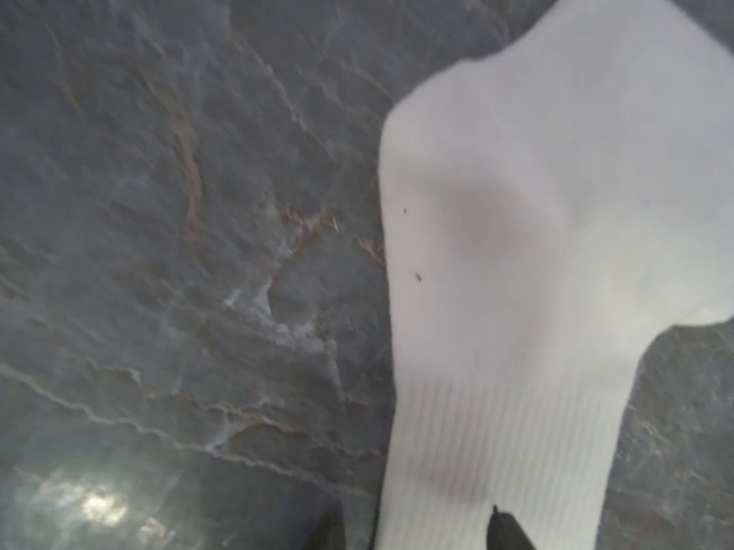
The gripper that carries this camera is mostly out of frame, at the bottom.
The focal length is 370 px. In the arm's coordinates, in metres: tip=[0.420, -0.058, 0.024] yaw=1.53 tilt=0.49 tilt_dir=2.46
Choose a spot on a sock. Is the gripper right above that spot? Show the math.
Sock: at (597, 169)
Spot straight below the gripper: (399, 521)
Offset right in the image ≈ 0.056 m
Offset up in the image ≈ 0.090 m
Image right, in the arm's axes = (cos(yaw), sin(yaw)) = (cos(1.53), sin(1.53)) = (0.041, 0.999)
Image up, in the arm's axes = (-sin(yaw), cos(yaw)) = (-0.999, 0.041)
Move = offset right × image right + offset up × image up = 0.056 × (0.041, 0.999) + 0.090 × (-0.999, 0.041) = (-0.088, 0.060) m
Goal = tip + move = (0.420, -0.058) + (-0.088, 0.060) = (0.332, 0.002) m
Distance to move = √((-0.088)² + 0.060²) = 0.107 m
Lined up (within 0.02 m)? 0.107 ≥ 0.02, so no
